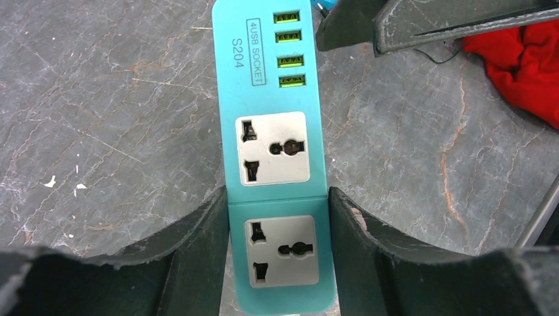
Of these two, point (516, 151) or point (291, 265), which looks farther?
point (516, 151)

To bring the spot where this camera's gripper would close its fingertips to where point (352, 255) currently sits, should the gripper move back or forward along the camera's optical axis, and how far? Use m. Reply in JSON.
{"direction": "back", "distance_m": 0.047}

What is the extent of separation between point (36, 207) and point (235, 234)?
21.3 cm

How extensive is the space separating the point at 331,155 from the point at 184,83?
170 millimetres

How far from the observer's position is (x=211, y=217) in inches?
4.12

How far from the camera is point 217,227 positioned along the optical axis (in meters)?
0.111

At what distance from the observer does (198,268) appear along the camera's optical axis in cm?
8.7

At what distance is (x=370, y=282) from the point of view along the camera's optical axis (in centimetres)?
8.2

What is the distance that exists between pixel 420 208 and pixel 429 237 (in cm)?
2.9

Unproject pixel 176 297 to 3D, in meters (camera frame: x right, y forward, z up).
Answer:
(-0.026, 0.070, -0.034)

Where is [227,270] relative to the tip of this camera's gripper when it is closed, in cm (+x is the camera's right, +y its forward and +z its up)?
(-4.7, 9.7, -7.9)

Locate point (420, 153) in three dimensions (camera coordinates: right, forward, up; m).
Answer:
(0.150, 0.311, 0.006)

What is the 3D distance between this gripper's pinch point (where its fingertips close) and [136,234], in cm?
16.5

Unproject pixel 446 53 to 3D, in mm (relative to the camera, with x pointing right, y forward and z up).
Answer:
(208, 363, 135)

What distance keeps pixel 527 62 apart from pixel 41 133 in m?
0.525

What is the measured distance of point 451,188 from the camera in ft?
0.993

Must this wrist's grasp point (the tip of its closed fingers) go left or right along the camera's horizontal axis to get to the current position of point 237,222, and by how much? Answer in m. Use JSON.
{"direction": "left", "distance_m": 0.020}

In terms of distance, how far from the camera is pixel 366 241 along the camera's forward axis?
3.33 inches

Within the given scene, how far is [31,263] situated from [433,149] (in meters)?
0.343

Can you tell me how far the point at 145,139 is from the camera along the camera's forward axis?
272mm

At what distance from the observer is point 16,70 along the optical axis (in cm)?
27.5

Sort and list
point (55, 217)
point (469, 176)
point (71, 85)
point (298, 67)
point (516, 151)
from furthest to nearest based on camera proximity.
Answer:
1. point (516, 151)
2. point (469, 176)
3. point (71, 85)
4. point (55, 217)
5. point (298, 67)

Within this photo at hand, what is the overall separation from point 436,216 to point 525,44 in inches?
9.49

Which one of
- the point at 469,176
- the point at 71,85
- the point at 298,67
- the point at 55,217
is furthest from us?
the point at 469,176

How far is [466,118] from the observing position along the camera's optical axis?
0.335 meters

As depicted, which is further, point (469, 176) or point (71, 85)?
point (469, 176)

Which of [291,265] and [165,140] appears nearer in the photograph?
[291,265]
